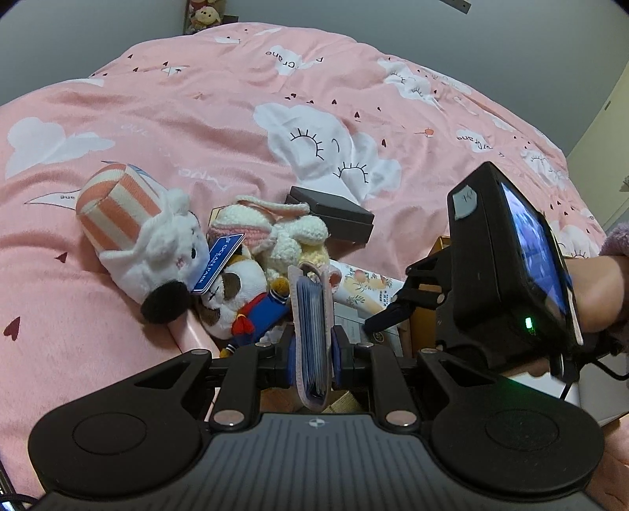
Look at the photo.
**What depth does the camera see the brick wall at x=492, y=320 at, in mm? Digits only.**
not visible

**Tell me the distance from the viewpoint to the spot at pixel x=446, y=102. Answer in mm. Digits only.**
797

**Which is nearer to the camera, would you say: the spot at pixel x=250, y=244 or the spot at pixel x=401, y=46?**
spot at pixel x=250, y=244

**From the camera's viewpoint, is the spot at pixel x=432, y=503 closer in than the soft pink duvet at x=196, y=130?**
yes

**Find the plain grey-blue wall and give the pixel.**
x=354, y=23

